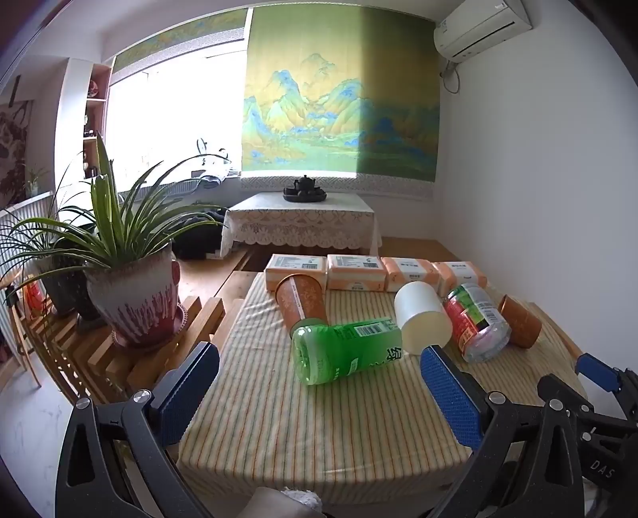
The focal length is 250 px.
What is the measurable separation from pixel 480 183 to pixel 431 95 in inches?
31.73

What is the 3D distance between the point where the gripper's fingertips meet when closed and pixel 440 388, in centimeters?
6.9

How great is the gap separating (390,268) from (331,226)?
26.90 inches

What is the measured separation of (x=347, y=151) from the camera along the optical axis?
1.576 metres

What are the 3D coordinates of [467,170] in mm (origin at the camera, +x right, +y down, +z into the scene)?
(966, -663, 1314)

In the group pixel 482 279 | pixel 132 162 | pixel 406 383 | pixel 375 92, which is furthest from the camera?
pixel 132 162

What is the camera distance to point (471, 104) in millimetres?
1095

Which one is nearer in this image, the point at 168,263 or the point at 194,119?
the point at 168,263

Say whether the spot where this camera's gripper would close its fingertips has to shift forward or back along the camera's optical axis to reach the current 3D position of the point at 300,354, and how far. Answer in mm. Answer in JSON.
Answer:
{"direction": "forward", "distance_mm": 136}

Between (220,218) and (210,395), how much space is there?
1.268 metres

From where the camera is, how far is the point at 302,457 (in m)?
0.176

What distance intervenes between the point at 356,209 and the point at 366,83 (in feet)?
3.520

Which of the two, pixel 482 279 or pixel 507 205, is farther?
pixel 507 205

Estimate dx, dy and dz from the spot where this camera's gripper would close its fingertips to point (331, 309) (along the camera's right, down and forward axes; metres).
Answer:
(0.019, 0.029, 0.273)

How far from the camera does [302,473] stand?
16.0cm

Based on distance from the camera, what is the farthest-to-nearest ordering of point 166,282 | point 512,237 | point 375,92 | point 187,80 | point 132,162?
point 132,162 > point 187,80 > point 375,92 > point 512,237 > point 166,282

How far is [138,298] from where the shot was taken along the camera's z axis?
250 millimetres

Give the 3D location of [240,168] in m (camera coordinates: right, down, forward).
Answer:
(-0.598, -0.763, 1.643)

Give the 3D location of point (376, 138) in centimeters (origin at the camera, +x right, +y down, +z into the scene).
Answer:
(39.2, -94.1, 152.5)

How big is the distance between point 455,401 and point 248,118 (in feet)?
6.205

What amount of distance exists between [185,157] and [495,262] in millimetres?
2783

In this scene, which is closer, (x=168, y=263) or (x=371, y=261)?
(x=168, y=263)

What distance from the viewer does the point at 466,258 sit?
139.4 cm

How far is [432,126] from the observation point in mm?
1452

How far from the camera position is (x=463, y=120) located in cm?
123.3

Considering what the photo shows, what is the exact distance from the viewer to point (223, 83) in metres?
1.665

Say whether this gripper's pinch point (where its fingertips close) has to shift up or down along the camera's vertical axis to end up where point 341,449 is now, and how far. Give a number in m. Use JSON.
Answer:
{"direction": "down", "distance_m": 0.133}
